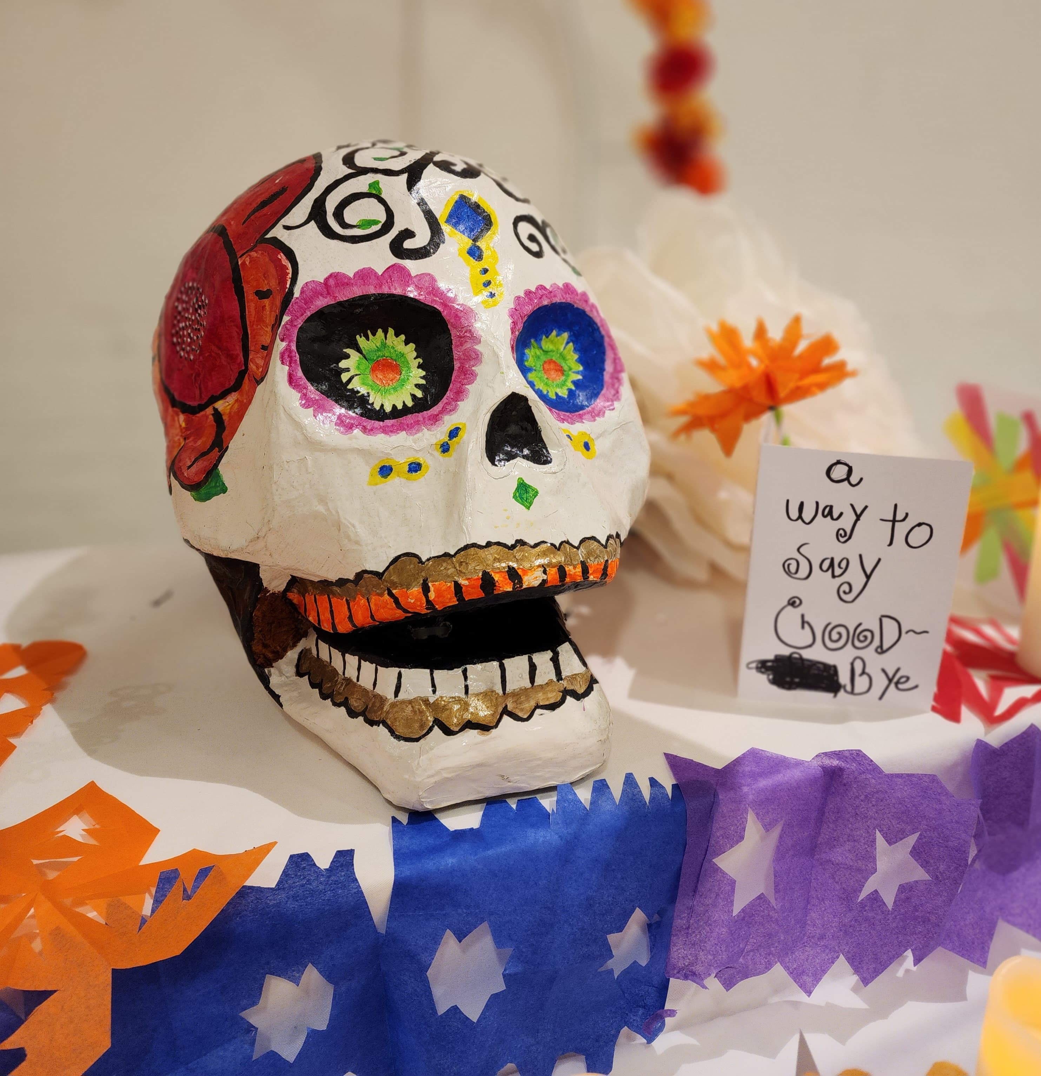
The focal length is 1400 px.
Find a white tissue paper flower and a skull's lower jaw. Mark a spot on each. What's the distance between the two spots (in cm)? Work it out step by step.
White tissue paper flower: at (666, 375), depth ≈ 79.0 cm
Skull's lower jaw: at (454, 705), depth ≈ 56.6 cm
Offset in the image plane ≈ 19.4 cm
Depth offset = 79.0 - 56.6 = 22.4 cm
Distance = √(offset in the image plane² + depth offset²) = √(19.4² + 22.4²) = 29.6 cm
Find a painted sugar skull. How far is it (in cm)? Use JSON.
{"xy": [405, 464], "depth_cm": 56.6}
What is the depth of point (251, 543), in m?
0.576
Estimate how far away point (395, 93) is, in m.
1.022
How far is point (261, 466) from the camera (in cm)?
56.6
